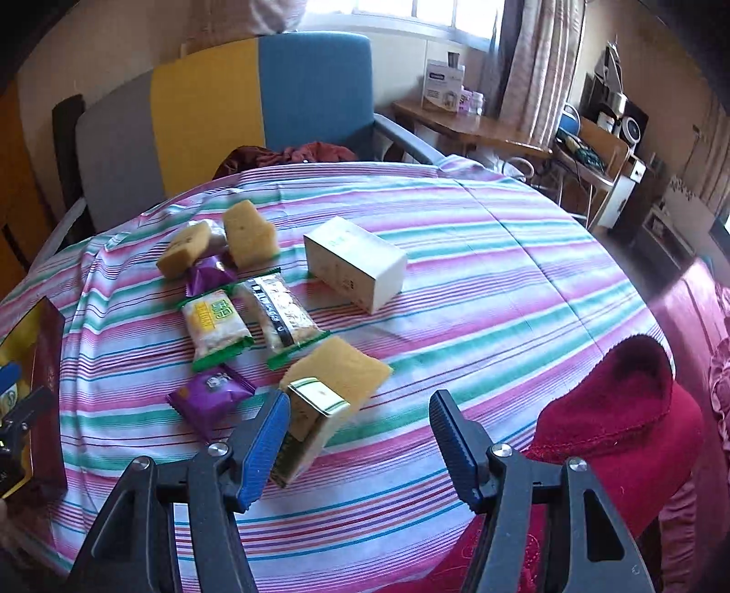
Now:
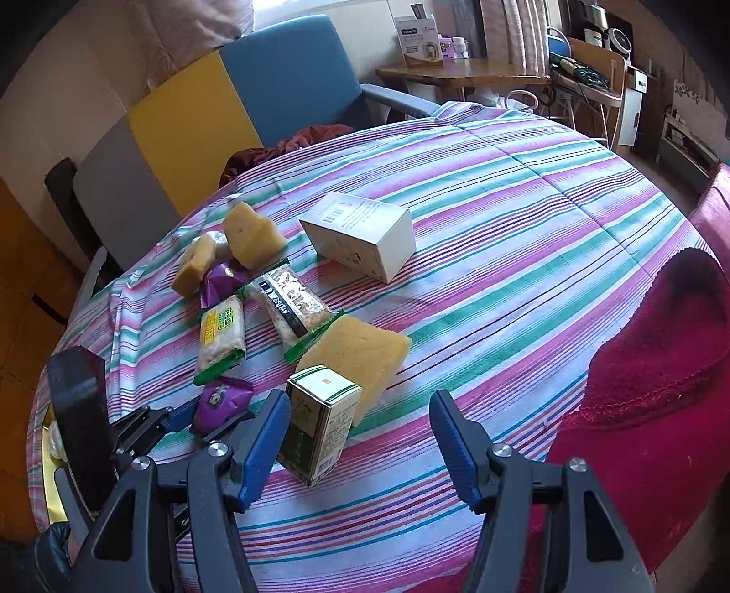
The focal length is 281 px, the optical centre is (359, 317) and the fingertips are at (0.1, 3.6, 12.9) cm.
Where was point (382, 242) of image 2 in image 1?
[380, 277]
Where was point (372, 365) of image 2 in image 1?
[357, 386]
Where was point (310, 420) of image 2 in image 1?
[304, 426]
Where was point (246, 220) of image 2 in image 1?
[250, 220]
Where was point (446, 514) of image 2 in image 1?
[403, 527]
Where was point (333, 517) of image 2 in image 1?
[296, 521]
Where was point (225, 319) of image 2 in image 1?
[221, 310]
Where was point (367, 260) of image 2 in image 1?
[359, 290]
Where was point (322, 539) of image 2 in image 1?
[284, 541]
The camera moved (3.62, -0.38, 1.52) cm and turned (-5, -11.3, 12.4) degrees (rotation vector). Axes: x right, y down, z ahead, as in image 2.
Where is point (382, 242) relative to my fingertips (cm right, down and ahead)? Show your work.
Same point in image 1: (380, 277)
Lens distortion: small
Without the rotation = (380, 277) rotated by (5, 11.3, -12.4) degrees = (425, 240)
Disparity in x = 425 - 382 = 43 px
Pixels from centre = 425 - 359 = 66 px
Depth = (focal length * move right - pixels from centre * move ahead) / disparity = (281 * 3.62 - 66 * 1.52) / 43 = (1017.22 - 100.32) / 43 = 916.9 / 43 = 21.3 cm
Right of the camera ≈ 1.8 cm
Down from the camera ≈ -5.9 cm
From the fingertips = (right, down, depth) - fingertips = (1.8, -5.9, 21.3) - (0.1, 3.6, 12.9) = (1.7, -9.5, 8.4) cm
Is that point where the fingertips would close? no
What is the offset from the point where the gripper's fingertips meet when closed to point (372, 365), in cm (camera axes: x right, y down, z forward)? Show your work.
Same point in image 1: (357, 386)
Lens distortion: small
Without the rotation = (357, 386) rotated by (5, 11.3, -12.4) degrees = (425, 355)
Disparity in x = 425 - 372 = 53 px
Pixels from centre = 425 - 359 = 66 px
Depth = (focal length * move right - pixels from centre * move ahead) / disparity = (281 * 3.62 - 66 * 1.52) / 53 = (1017.22 - 100.32) / 53 = 916.9 / 53 = 17.3 cm
Right of the camera = (x - centre x) * depth / focal length = (372 - 359) * 17.3 / 281 = 0.8 cm
Down from the camera = (y - centre y) * depth / focal length = (365 - 317) * 17.3 / 281 = 3.0 cm
From the fingertips = (right, down, depth) - fingertips = (0.8, 3.0, 17.3) - (0.1, 3.6, 12.9) = (0.7, -0.6, 4.4) cm
Is that point where the fingertips would close? no
